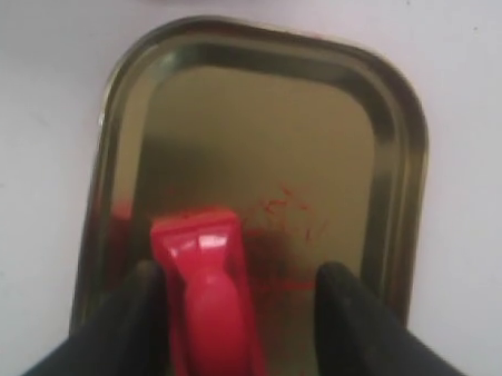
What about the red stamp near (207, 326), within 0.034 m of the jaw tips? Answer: yes
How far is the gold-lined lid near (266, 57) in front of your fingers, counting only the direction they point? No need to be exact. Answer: To be level with the gold-lined lid near (266, 57), the gripper must still advance 0.04 m.
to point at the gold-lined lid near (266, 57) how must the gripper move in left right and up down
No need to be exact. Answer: The end effector points straight at the gold-lined lid near (266, 57) after shifting 0.01 m to the right and 0.05 m up.
